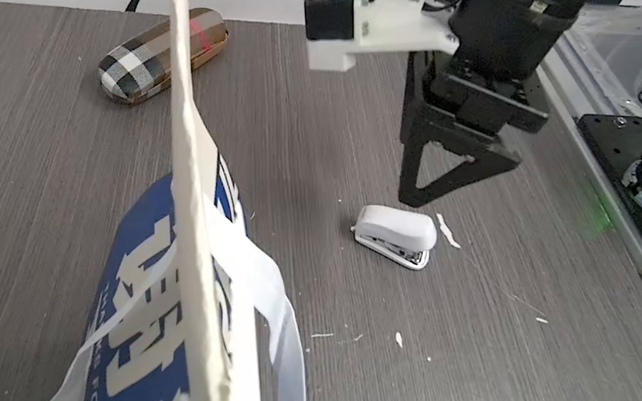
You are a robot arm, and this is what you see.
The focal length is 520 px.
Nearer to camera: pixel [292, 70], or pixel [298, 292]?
Should be pixel [298, 292].
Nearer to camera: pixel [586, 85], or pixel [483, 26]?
Should be pixel [483, 26].
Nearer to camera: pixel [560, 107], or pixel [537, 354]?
Should be pixel [537, 354].
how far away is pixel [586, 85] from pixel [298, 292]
Approximately 17.0 inches.
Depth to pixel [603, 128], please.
Its depth is about 23.1 inches.
